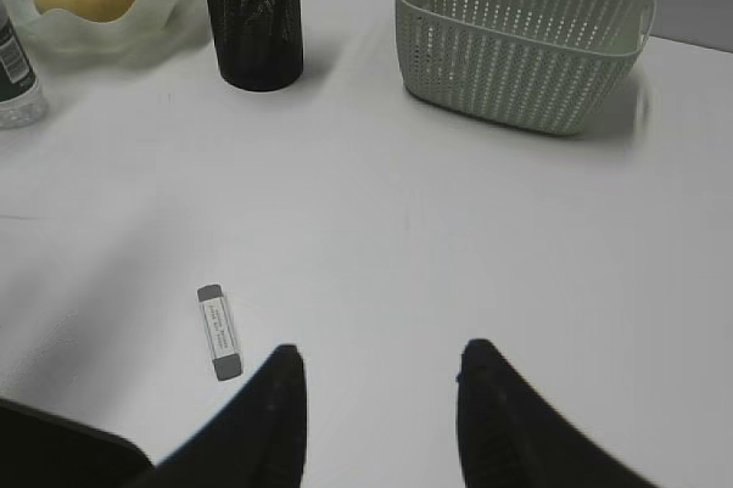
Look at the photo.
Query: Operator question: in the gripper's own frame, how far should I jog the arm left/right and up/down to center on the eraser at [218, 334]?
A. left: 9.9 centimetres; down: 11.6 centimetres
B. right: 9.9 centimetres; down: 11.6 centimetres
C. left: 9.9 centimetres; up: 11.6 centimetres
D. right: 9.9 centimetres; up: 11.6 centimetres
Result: A
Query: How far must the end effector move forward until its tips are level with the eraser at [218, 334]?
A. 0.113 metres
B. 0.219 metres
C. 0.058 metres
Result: B
